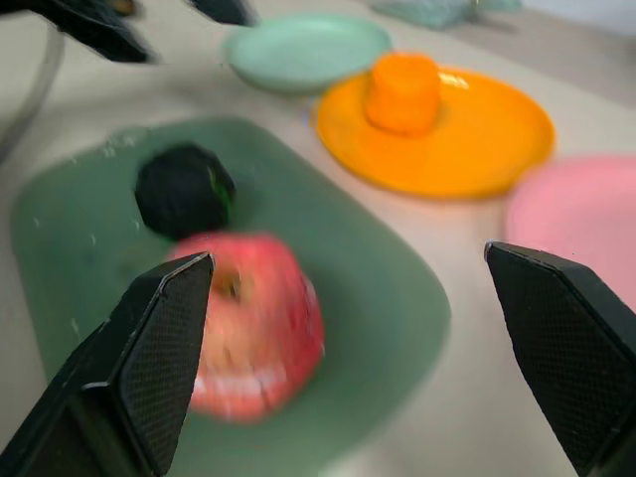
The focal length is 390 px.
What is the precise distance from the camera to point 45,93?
1.363ft

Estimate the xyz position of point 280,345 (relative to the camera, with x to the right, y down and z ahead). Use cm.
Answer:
(-1.2, 4.2, 15.4)

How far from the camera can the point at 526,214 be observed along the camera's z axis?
26.5 cm

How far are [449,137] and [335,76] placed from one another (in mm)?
149

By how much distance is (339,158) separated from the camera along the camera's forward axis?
0.31 metres

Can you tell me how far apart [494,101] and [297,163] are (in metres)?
0.20

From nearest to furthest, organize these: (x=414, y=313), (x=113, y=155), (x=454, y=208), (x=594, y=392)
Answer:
(x=594, y=392), (x=414, y=313), (x=454, y=208), (x=113, y=155)

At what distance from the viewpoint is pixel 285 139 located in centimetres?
34.8

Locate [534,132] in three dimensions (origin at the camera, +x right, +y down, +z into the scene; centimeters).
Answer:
(18.6, -8.8, 32.6)

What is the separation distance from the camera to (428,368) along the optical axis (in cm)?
19.9

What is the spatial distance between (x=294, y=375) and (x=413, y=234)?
0.14 m

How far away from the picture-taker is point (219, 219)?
24.7 centimetres

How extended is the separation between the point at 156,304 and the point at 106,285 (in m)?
0.20

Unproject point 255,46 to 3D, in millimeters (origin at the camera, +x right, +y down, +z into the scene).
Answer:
(-71, -239, 489)

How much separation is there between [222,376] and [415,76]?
0.28m

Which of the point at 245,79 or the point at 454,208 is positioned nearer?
the point at 454,208

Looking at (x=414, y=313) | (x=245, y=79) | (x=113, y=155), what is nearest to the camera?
(x=414, y=313)

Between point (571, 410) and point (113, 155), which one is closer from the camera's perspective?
point (571, 410)

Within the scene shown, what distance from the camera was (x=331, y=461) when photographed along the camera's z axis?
171mm

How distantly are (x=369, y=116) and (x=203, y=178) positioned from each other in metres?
0.17

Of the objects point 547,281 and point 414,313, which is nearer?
point 547,281

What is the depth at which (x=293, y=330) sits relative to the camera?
0.521 ft

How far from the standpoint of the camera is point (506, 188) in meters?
0.28
